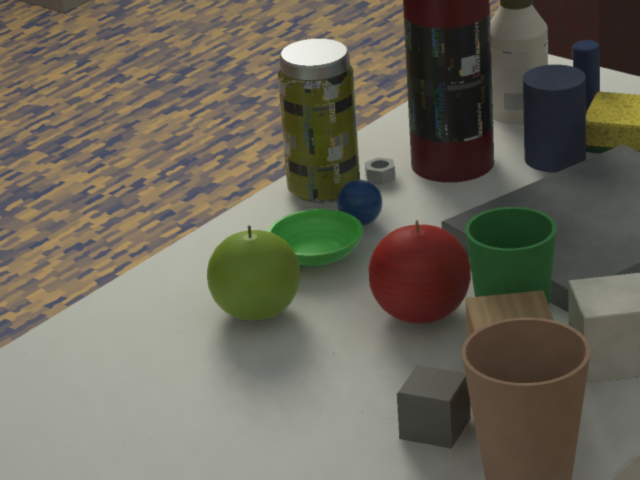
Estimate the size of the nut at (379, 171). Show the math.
True size ≈ 2.6 cm
Endpoints: (365, 171), (394, 171)
Size in the image = 394 − 365 = 29 px
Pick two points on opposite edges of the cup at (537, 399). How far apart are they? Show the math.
True size ≈ 7.7 cm
Endpoints: (470, 399), (583, 399)
Size in the image = 583 − 470 = 113 px
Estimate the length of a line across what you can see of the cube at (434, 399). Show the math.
True size ≈ 5.5 cm
Endpoints: (427, 443), (440, 369)
Size in the image = √((440 − 427)² + (443 − 369)²) = 75 px
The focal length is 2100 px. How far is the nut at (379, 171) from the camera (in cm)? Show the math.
Distance = focal length × true size ÷ size in the image = 2100 × 2.6 ÷ 29 = 188.3 cm
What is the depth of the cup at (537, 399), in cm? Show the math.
Distance = focal length × true size ÷ size in the image = 2100 × 7.7 ÷ 113 = 143.1 cm
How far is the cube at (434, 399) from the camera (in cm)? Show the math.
Distance = focal length × true size ÷ size in the image = 2100 × 5.5 ÷ 75 = 154.0 cm
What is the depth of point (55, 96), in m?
4.135
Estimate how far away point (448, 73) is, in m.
1.838
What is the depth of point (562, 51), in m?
3.309
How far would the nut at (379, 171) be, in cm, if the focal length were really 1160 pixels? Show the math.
Distance = focal length × true size ÷ size in the image = 1160 × 2.6 ÷ 29 = 104.0 cm
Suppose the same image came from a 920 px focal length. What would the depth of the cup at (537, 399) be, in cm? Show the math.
Distance = focal length × true size ÷ size in the image = 920 × 7.7 ÷ 113 = 62.7 cm
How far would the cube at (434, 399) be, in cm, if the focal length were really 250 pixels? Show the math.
Distance = focal length × true size ÷ size in the image = 250 × 5.5 ÷ 75 = 18.3 cm
